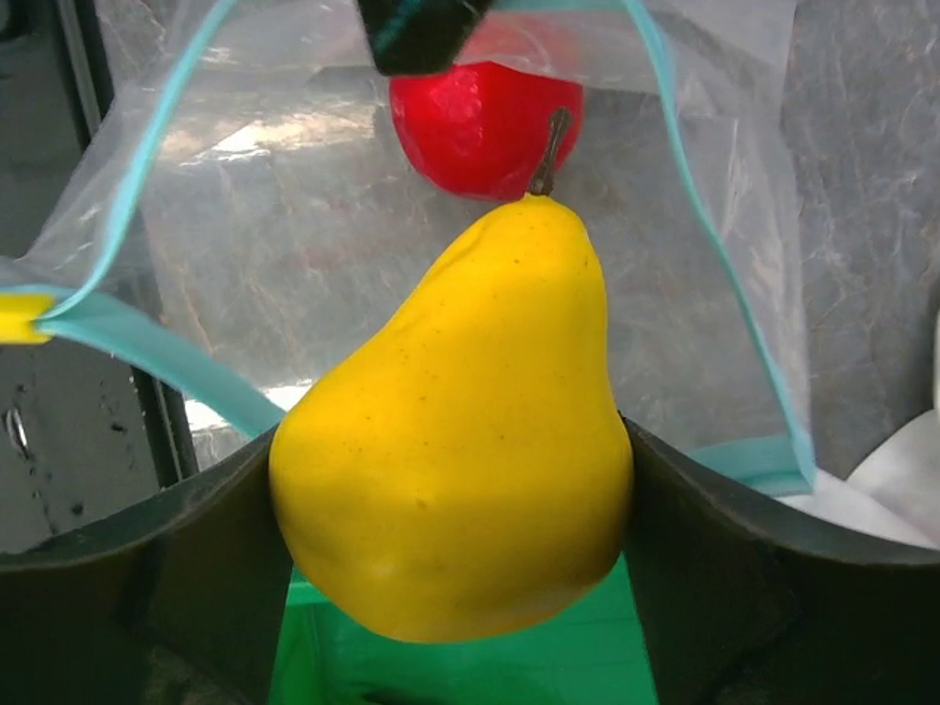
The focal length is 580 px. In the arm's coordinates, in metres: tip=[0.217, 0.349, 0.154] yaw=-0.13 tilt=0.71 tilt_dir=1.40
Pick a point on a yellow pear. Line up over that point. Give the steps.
Yellow pear: at (451, 470)
Where the gripper would land: (459, 433)
Error right in the picture ≈ -0.002 m
Error up in the picture ≈ 0.009 m (measured in the arm's xy plane; from this camera angle, the point appears below the landing spot)
Picture right, in the arm's axes = (cos(yaw), sin(yaw)) = (cos(-0.13), sin(-0.13)) = (0.992, -0.130)
Picture up, in the arm's axes = (-sin(yaw), cos(yaw)) = (0.130, 0.992)
Move = error right × picture right + error up × picture up = -0.002 × (0.992, -0.130) + 0.009 × (0.130, 0.992) = (-0.001, 0.009) m
New position = tip + move = (0.217, 0.349) + (-0.001, 0.009) = (0.216, 0.358) m
Distance to move = √((-0.001)² + 0.009²) = 0.009 m
Lined up before moving (within 0.02 m)? 0.009 < 0.02, so yes
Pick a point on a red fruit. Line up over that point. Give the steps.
Red fruit: at (472, 124)
Where the gripper would land: (459, 433)
Error right in the picture ≈ 0.008 m
Error up in the picture ≈ 0.093 m
Picture right, in the arm's axes = (cos(yaw), sin(yaw)) = (cos(-0.13), sin(-0.13)) = (0.992, -0.130)
Picture up, in the arm's axes = (-sin(yaw), cos(yaw)) = (0.130, 0.992)
Move = error right × picture right + error up × picture up = 0.008 × (0.992, -0.130) + 0.093 × (0.130, 0.992) = (0.020, 0.091) m
New position = tip + move = (0.217, 0.349) + (0.020, 0.091) = (0.237, 0.440) m
Distance to move = √(0.020² + 0.091²) = 0.093 m
Lined up before moving (within 0.02 m)? 0.093 ≥ 0.02, so no
